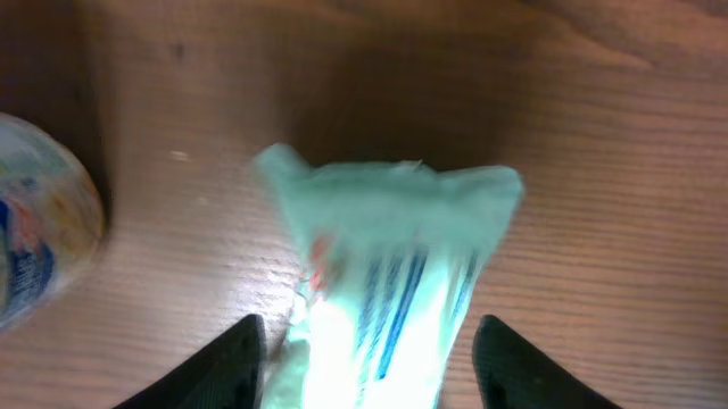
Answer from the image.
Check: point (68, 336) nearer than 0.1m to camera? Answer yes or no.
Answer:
No.
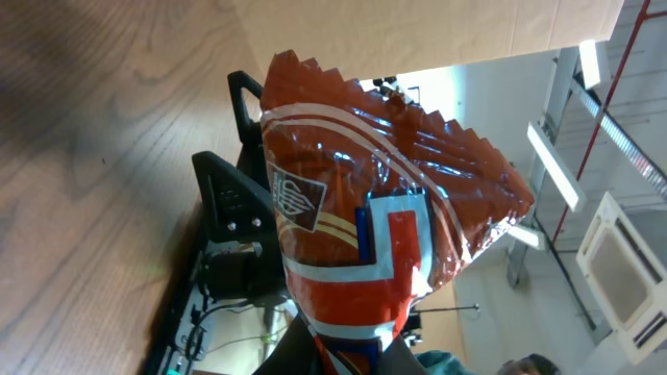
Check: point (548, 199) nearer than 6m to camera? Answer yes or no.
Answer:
Yes.
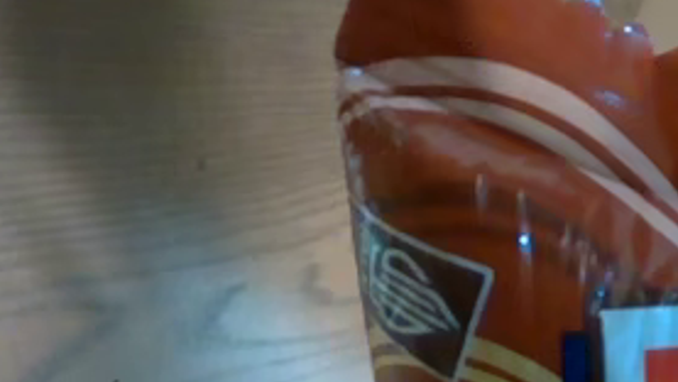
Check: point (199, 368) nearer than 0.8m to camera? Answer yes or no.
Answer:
Yes.
